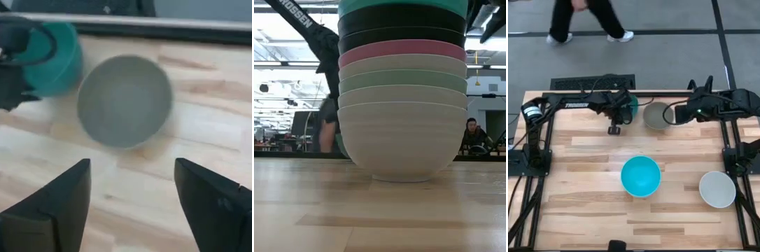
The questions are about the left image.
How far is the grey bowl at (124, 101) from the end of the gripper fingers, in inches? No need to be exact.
11 in
